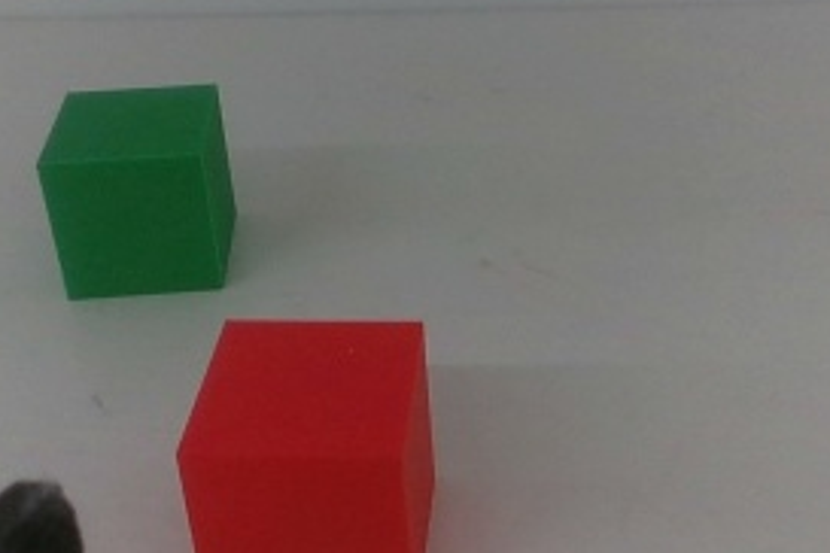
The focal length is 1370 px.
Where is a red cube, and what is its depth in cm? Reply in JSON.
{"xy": [314, 469], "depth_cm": 29.4}
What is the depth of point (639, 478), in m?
0.358
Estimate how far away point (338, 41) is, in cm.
60.7
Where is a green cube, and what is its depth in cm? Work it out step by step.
Position in the image: (138, 186)
Endpoints: (128, 88), (145, 294)
Span in pixels = √((145 - 128)² + (294 - 88)²) = 207 px
Real span ≈ 6.7 cm
Depth = focal length × real span / span in pixels = 1370 × 6.7 / 207 = 44.3 cm
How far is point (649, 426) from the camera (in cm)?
37.6
